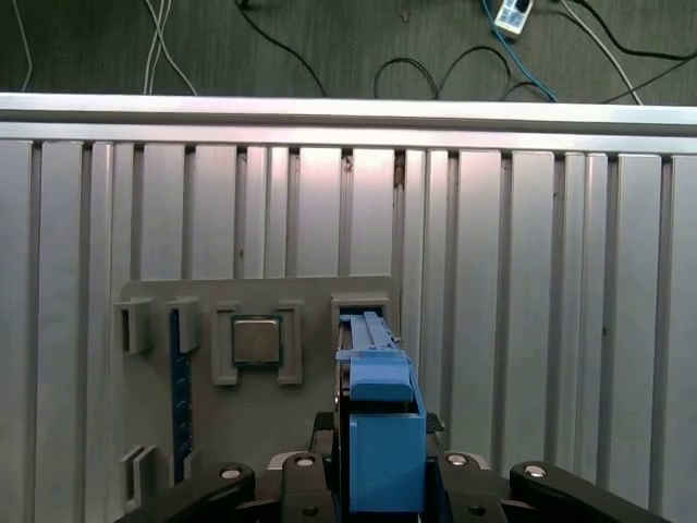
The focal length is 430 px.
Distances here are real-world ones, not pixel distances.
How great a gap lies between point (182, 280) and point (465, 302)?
0.212 meters

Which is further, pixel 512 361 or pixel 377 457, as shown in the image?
pixel 512 361

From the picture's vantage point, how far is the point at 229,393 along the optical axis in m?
0.319

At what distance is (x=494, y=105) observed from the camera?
1.057 feet

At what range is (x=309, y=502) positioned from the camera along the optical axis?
0.093 meters

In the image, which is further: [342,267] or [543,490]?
[342,267]

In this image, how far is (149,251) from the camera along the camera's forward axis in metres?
0.330

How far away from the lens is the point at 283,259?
0.327m

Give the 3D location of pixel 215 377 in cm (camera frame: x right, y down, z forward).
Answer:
(-9.3, 7.9, 30.8)

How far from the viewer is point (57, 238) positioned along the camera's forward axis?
1.086 feet

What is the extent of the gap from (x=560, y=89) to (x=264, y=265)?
45.50 inches

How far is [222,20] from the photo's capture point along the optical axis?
3.861ft

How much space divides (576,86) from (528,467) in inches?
51.73

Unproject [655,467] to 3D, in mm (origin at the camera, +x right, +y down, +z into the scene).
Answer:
(234, 153, 324)

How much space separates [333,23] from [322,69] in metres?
0.128

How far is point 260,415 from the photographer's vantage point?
319mm

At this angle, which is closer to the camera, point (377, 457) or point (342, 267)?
point (377, 457)

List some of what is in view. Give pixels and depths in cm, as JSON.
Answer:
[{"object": "blue bracket", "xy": [382, 437], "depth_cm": 11.8}]
